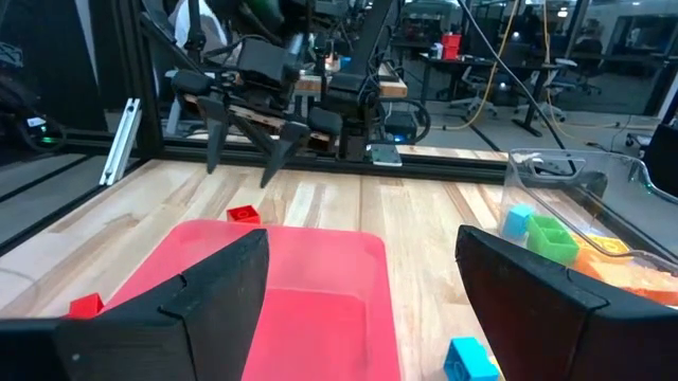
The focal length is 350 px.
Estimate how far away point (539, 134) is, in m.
3.76
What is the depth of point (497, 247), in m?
0.09
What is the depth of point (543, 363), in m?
0.07
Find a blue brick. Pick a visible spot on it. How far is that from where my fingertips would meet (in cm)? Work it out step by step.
Where the fingertips would meet: pixel (370, 246), depth ~ 10.9 cm
Blue brick: pixel (464, 345), depth ~ 24.9 cm
Ahead = object depth - fingertip depth = 24.9 - 10.9 = 14.0 cm
Right of the fingertips ~ 8.2 cm
Down from the fingertips ~ 9.6 cm
Straight-line distance = sqrt(ahead**2 + right**2 + down**2) = sqrt(14.0**2 + 8.2**2 + 9.6**2) = 18.9 cm
